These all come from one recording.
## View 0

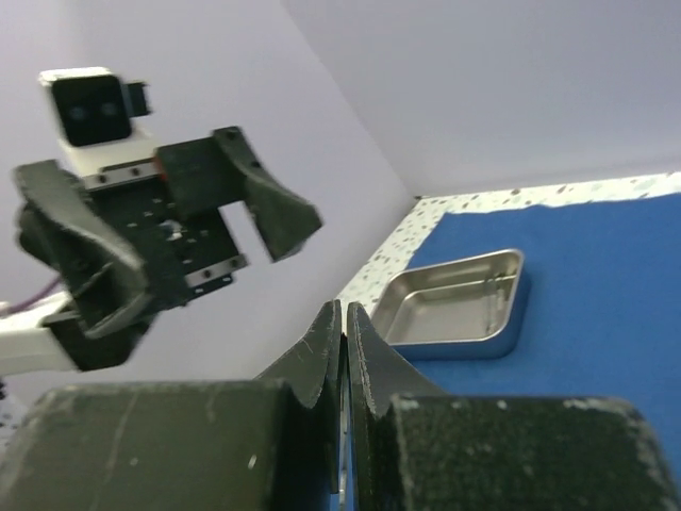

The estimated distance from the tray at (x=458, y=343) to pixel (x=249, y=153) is 35.3 centimetres.
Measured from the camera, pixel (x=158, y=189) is 27.6 centimetres away.
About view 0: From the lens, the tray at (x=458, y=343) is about 51.4 centimetres away.
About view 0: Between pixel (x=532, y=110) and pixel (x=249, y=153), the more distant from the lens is pixel (x=532, y=110).
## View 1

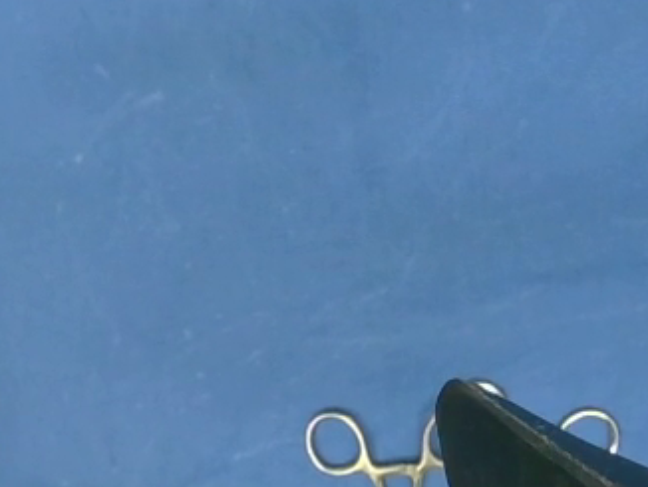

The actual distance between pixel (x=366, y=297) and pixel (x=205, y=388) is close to 7.7 centimetres.
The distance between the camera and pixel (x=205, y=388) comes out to 31.9 centimetres.
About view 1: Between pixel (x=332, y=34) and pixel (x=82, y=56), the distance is 9.3 centimetres.
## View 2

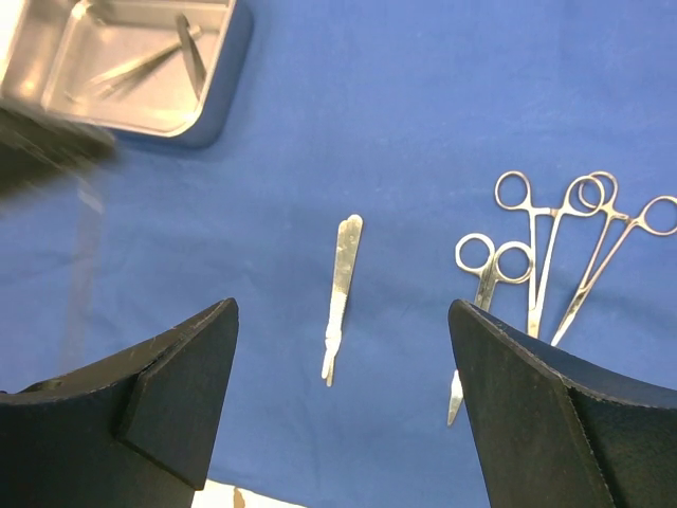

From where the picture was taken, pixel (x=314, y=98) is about 35.2 centimetres away.
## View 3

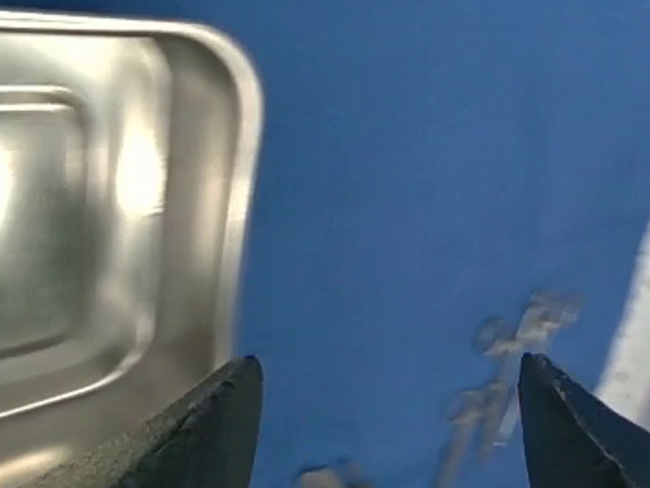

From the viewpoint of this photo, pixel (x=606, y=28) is 42.4 centimetres away.
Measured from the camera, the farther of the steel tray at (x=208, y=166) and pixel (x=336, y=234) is pixel (x=336, y=234).
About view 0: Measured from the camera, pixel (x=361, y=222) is 100.0 centimetres away.
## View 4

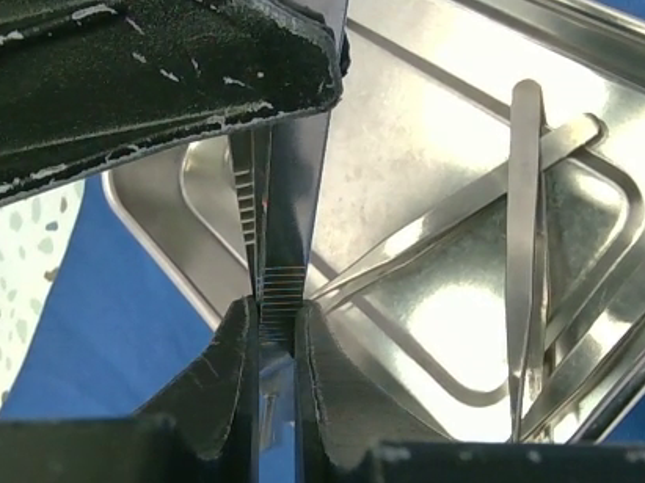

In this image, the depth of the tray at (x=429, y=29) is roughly 23.9 centimetres.
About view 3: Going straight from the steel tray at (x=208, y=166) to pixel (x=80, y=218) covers 4.8 centimetres.
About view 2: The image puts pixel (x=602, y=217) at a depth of 27.9 centimetres.
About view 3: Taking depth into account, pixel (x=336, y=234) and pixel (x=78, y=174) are 12.8 centimetres apart.
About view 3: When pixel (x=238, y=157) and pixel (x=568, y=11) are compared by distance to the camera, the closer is pixel (x=238, y=157).
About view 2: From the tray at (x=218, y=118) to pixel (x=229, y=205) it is 7.9 centimetres.
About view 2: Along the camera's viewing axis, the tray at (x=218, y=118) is 36.0 centimetres out.
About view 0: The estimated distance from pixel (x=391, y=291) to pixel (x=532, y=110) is 36.7 centimetres.
